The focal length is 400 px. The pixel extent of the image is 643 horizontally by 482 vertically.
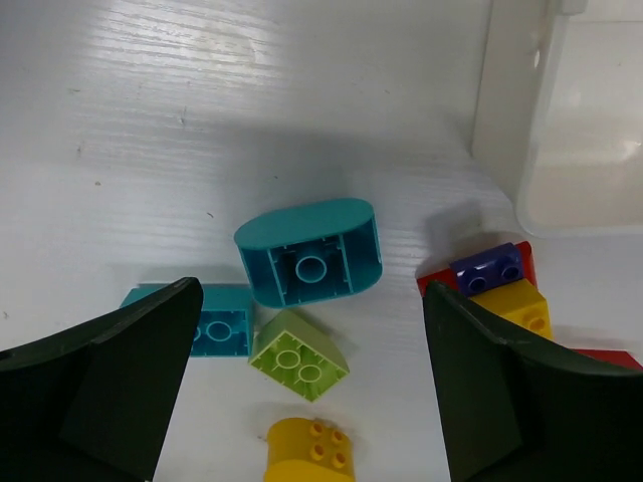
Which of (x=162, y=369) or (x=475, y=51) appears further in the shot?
(x=475, y=51)

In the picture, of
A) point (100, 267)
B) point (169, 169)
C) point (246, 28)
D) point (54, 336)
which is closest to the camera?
point (54, 336)

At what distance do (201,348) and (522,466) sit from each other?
169 mm

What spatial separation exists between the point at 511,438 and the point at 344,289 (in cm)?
10.3

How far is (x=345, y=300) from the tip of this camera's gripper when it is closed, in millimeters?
78

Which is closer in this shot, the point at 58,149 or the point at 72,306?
the point at 58,149

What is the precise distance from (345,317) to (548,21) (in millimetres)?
165

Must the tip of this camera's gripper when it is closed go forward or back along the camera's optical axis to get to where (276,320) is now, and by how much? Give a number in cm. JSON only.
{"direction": "forward", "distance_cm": 6.8}

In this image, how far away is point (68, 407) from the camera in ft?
0.250

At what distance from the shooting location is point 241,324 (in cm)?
20.5

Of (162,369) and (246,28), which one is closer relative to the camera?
(162,369)

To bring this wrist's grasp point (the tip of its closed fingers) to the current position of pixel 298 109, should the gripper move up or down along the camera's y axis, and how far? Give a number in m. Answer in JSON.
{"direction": "up", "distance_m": 0.077}

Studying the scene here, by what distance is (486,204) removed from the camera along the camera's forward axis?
202 millimetres

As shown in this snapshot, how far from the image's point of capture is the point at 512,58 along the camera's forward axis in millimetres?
142

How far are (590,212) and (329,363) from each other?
144 millimetres

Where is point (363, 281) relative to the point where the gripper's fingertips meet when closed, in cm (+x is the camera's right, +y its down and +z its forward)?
(2.4, 0.0, 2.5)

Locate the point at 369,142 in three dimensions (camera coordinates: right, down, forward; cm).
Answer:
(2.2, -4.8, 18.5)

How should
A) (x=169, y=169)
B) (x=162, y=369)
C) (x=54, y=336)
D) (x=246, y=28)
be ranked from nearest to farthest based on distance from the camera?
(x=54, y=336) < (x=162, y=369) < (x=246, y=28) < (x=169, y=169)

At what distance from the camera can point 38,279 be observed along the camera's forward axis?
208mm

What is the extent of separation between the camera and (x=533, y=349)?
81 millimetres

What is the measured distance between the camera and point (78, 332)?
0.093 metres

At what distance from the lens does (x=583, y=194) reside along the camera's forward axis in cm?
16.6

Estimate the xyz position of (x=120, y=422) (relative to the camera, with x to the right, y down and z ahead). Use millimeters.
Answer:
(-49, 43, 94)

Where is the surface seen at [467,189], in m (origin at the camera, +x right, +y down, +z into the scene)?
(0.073, -0.028, 0.197)

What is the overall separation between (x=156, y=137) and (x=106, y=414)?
0.128 metres

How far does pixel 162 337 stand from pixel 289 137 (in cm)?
10.6

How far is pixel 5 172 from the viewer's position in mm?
182
